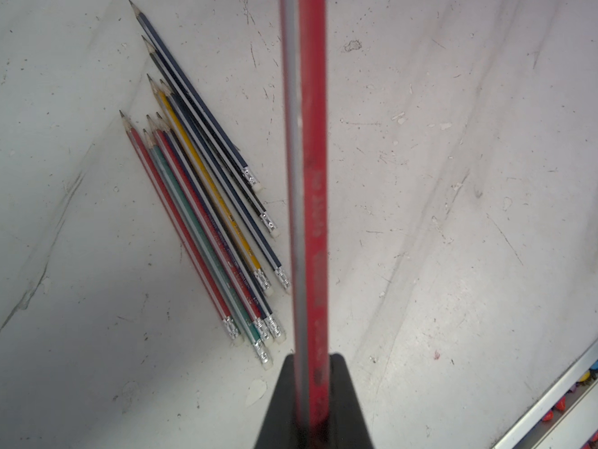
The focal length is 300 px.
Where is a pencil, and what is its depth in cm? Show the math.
Position in the image: (140, 149)
Edge pixels: (122, 112), (238, 340)
Size in the image = √((238 - 122)² + (340 - 112)²) = 256 px
True size ≈ 18.6 cm
Depth = focal length × true size / size in the image = 300 × 18.6 / 256 = 21.8 cm
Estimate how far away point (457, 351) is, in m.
0.218
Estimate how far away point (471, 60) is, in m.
0.258
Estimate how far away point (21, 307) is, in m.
0.213
